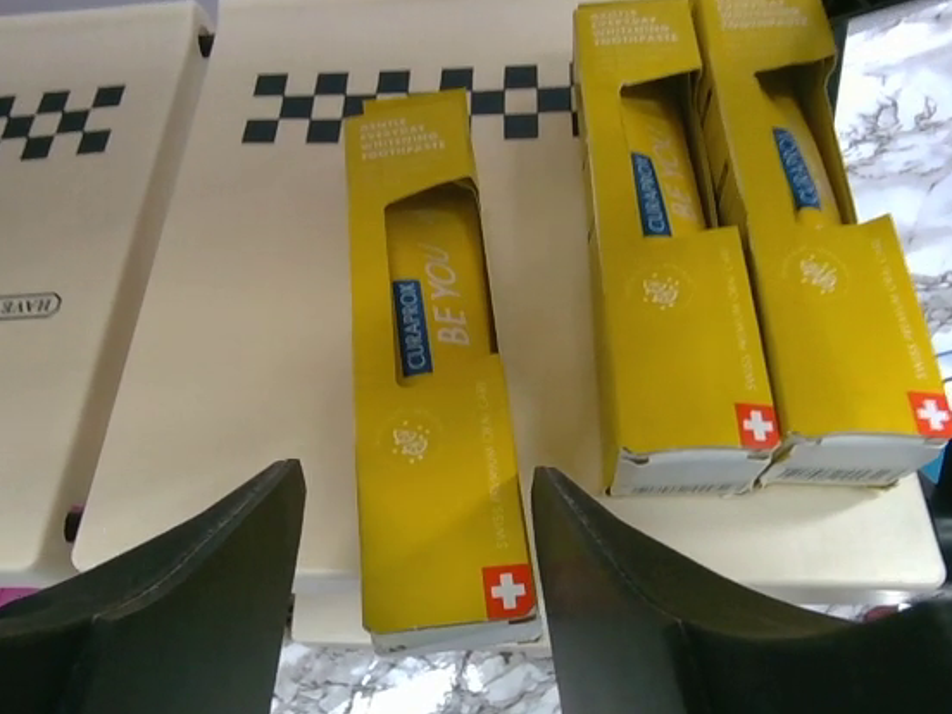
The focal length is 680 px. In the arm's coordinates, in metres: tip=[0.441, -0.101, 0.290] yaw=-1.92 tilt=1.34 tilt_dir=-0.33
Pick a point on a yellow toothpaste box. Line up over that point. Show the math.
Yellow toothpaste box: at (447, 575)
Spot straight below the gripper: (414, 492)
Offset right in the picture ≈ 0.008 m
Offset up in the picture ≈ -0.019 m
Picture right, in the arm's axes = (cos(yaw), sin(yaw)) = (cos(-1.92), sin(-1.92)) = (-0.342, -0.940)
Picture up, in the arm's axes = (-sin(yaw), cos(yaw)) = (0.940, -0.342)
Move = offset right × picture right + offset up × picture up = 0.008 × (-0.342, -0.940) + (-0.019) × (0.940, -0.342) = (-0.021, -0.001) m
Goal = tip + move = (0.441, -0.101) + (-0.021, -0.001) = (0.420, -0.102) m
Length of the move = √((-0.021)² + (-0.001)²) = 0.021 m
Lined up already (within 0.02 m)? 0.021 ≥ 0.02, so no
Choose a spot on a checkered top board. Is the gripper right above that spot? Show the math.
Checkered top board: at (237, 373)
Spot straight below the gripper: (414, 492)
Offset right in the picture ≈ -0.059 m
Offset up in the picture ≈ 0.051 m
Picture right, in the arm's axes = (cos(yaw), sin(yaw)) = (cos(-1.92), sin(-1.92)) = (-0.342, -0.940)
Picture up, in the arm's axes = (-sin(yaw), cos(yaw)) = (0.940, -0.342)
Move = offset right × picture right + offset up × picture up = -0.059 × (-0.342, -0.940) + 0.051 × (0.940, -0.342) = (0.068, 0.038) m
Goal = tip + move = (0.441, -0.101) + (0.068, 0.038) = (0.509, -0.063) m
Length of the move = √(0.068² + 0.038²) = 0.078 m
Lined up (within 0.02 m)? 0.078 ≥ 0.02, so no
